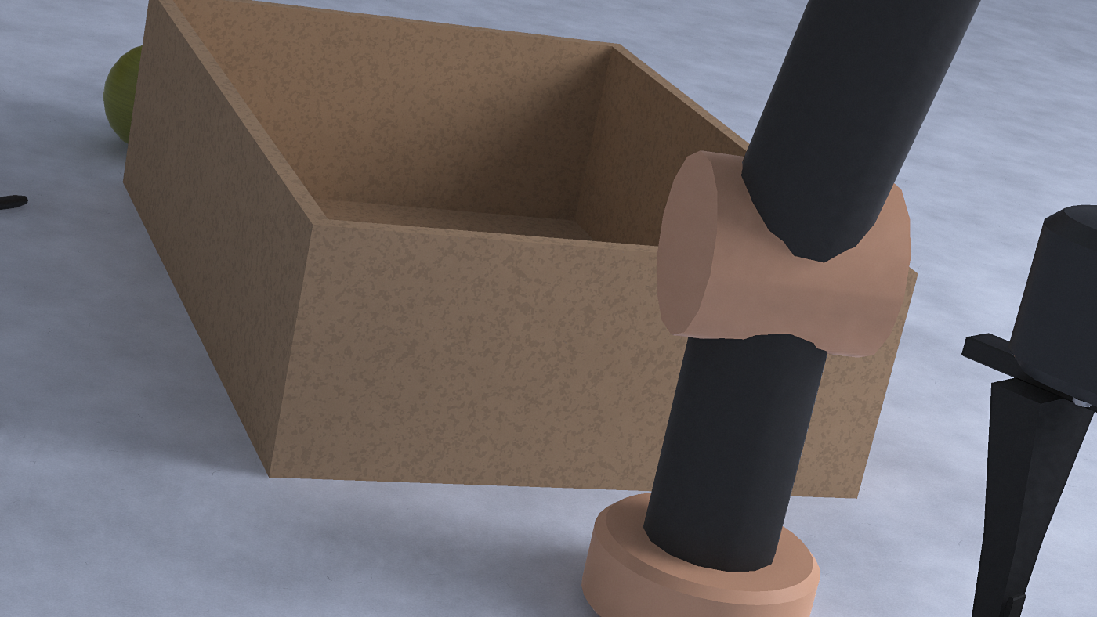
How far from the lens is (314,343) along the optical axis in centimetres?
97.1

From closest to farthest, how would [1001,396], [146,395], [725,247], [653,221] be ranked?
[1001,396]
[725,247]
[146,395]
[653,221]

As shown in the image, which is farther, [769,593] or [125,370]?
[125,370]

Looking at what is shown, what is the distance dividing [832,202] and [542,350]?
212 mm

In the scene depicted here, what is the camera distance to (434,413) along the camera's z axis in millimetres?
1004

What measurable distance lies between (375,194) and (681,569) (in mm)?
537

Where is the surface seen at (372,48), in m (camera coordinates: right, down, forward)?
(-0.106, -0.158, 1.346)

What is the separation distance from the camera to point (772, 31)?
2.168m

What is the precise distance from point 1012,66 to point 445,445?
1.372 metres

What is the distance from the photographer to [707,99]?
1842mm

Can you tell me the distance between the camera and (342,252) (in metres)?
0.959

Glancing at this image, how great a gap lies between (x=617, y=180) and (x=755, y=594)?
521 millimetres

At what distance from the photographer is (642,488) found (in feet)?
3.468

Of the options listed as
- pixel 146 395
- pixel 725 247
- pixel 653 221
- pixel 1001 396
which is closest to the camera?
pixel 1001 396

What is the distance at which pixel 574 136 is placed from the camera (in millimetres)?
1413

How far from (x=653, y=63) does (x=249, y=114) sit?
2.889ft

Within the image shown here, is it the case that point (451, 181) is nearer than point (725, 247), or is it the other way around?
point (725, 247)

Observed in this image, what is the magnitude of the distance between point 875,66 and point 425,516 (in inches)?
12.22

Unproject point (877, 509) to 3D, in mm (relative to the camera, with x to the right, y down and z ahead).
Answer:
(162, 99, 1094)

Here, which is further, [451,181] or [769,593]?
[451,181]

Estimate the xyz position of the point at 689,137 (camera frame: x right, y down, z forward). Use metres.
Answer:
(0.082, -0.099, 1.285)

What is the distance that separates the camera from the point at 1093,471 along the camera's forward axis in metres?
1.204

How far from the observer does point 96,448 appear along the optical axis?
0.981 metres
